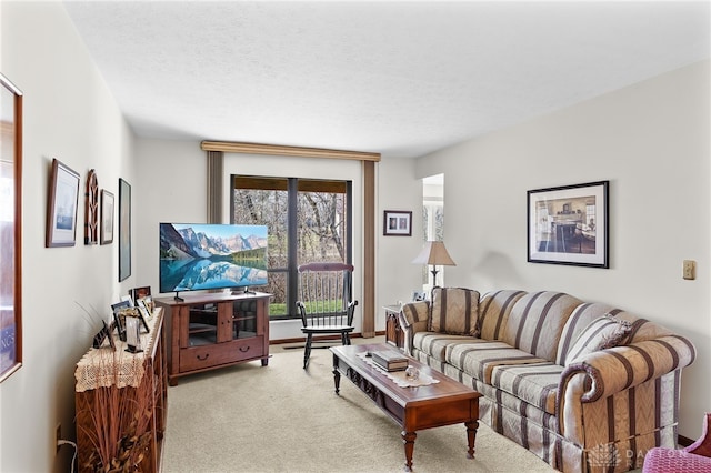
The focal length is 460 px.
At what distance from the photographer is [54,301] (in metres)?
2.14

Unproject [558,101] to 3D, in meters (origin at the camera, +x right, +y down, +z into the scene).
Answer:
(1.68, -1.12, 3.81)

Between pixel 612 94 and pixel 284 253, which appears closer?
pixel 612 94

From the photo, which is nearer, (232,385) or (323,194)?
(232,385)

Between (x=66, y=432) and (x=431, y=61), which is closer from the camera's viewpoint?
(x=66, y=432)

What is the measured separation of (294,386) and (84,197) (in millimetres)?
2417

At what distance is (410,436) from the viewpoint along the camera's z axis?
2.69m

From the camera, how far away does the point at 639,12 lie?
229 cm

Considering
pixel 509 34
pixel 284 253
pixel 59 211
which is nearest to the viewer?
pixel 59 211

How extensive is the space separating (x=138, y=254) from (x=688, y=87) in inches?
207

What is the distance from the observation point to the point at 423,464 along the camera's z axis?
2779 mm

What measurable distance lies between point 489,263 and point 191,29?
367 centimetres

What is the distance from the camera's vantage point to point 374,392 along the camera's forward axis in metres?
3.19

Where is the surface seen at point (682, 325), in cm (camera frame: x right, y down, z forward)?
(215, 59, 303)

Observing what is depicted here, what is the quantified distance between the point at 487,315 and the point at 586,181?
58.3 inches

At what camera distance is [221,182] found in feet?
18.0

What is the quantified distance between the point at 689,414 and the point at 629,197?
1.52 meters

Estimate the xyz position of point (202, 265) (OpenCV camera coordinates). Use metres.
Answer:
(-1.56, 0.30, 4.72)

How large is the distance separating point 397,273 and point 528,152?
265 cm

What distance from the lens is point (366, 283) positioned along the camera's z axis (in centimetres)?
625

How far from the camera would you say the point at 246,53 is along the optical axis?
111 inches

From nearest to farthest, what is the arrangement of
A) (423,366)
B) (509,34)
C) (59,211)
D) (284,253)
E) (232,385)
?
(59,211), (509,34), (423,366), (232,385), (284,253)

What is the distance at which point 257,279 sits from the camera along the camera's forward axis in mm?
5102
